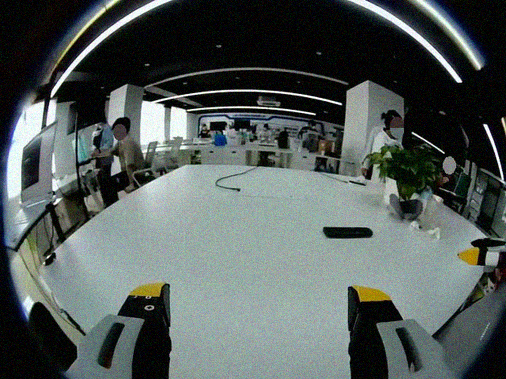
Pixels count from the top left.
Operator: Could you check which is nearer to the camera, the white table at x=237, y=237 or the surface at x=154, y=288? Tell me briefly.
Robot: The surface at x=154, y=288 is nearer.
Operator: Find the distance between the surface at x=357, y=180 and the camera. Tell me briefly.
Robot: Somewhere near 101 centimetres.
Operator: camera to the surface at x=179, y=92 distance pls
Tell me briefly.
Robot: Looks like 396 centimetres.
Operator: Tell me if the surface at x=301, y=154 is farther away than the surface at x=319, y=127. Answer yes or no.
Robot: No
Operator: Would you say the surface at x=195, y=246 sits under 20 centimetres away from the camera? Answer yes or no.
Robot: No
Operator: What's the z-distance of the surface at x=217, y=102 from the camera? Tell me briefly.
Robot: Roughly 516 centimetres from the viewpoint.
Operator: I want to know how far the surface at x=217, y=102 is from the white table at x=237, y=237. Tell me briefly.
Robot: Straight line: 628 centimetres.
